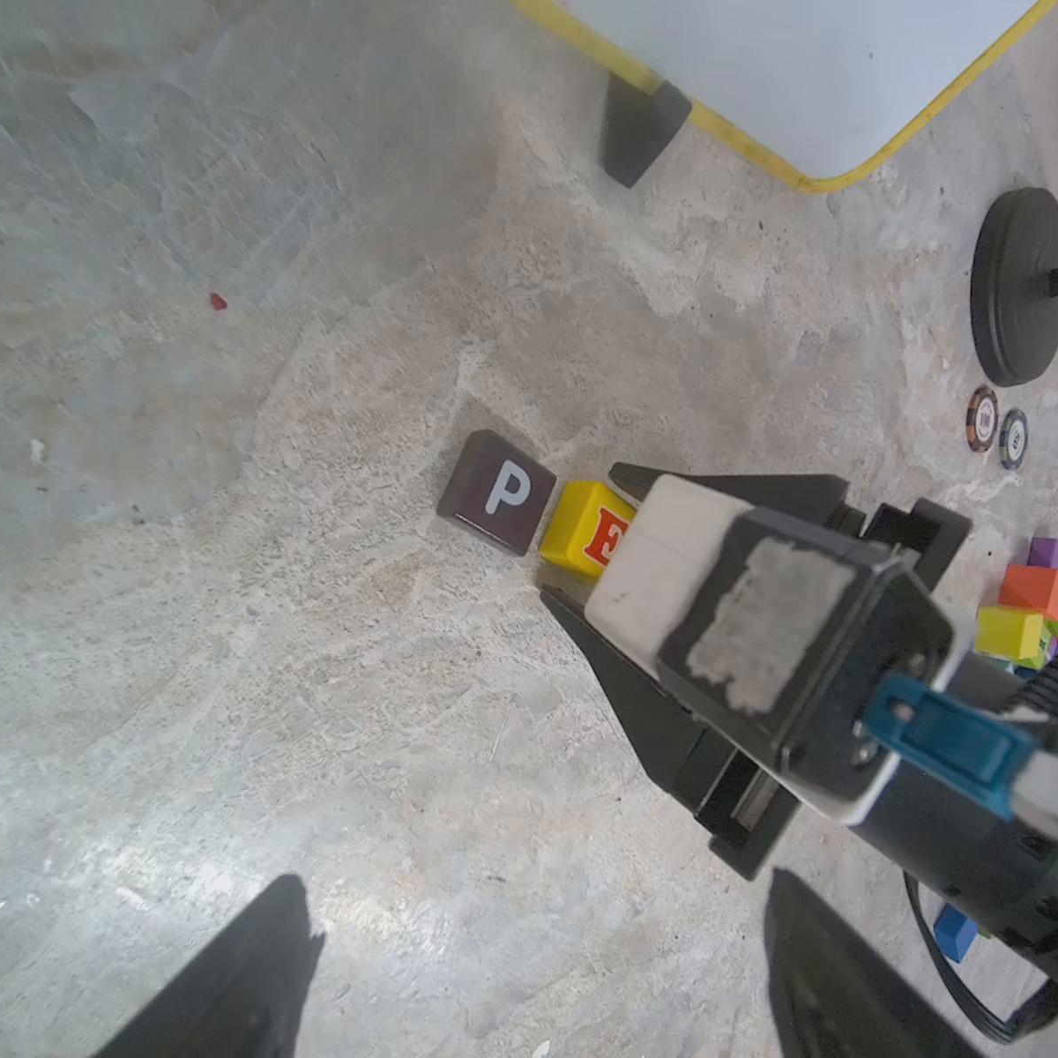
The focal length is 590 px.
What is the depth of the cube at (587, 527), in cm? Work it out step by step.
Physical size ~ 3.0 cm
Opposite edges: (572, 568), (605, 485)
Size in pixels = sqrt((605 - 572)**2 + (568 - 485)**2) = 89 px
Depth = focal length * physical size / size in pixels = 590 * 3.0 / 89 = 19.9 cm
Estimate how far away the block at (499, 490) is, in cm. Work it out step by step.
Physical size ~ 3.2 cm
Opposite edges: (455, 467), (542, 513)
Size in pixels = sqrt((542 - 455)**2 + (513 - 467)**2) = 98 px
Depth = focal length * physical size / size in pixels = 590 * 3.2 / 98 = 19.3 cm
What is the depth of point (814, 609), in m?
0.097
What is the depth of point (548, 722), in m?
0.227
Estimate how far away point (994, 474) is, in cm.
40.8
